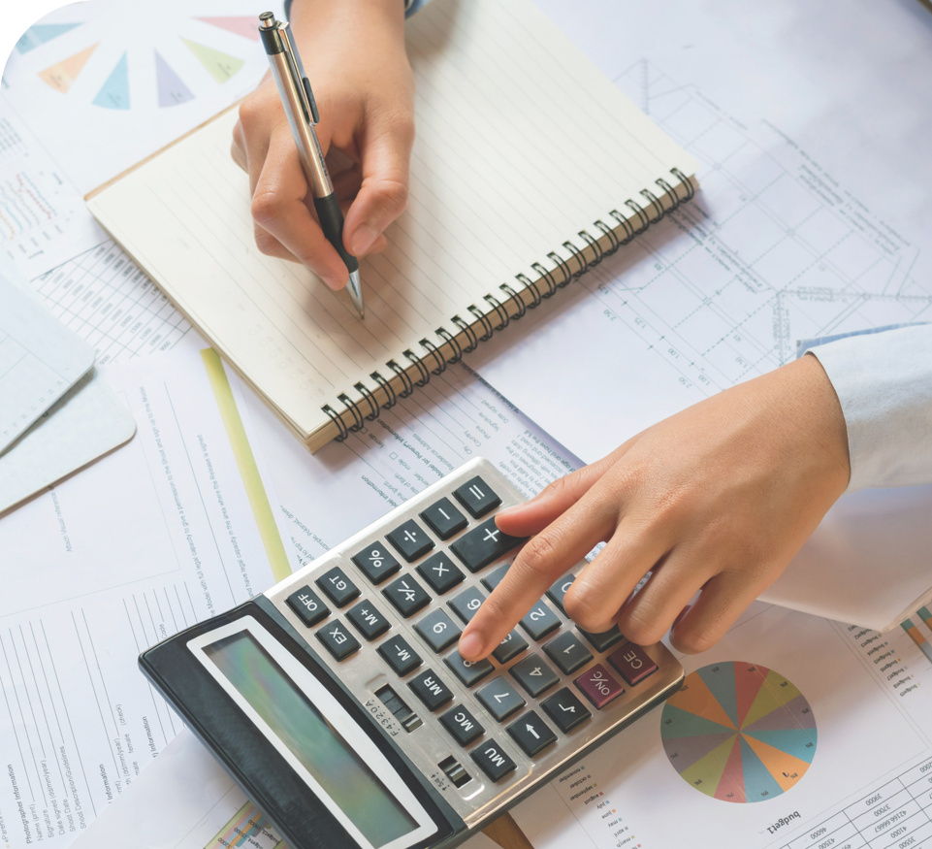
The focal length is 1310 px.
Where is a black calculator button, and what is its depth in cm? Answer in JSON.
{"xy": [484, 545], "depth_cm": 52.1}
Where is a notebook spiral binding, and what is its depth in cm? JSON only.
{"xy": [501, 310], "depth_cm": 59.2}
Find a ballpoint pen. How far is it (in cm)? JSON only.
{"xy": [308, 140], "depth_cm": 54.3}
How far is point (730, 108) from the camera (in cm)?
65.5
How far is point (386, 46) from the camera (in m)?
0.630
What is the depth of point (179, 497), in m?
0.564
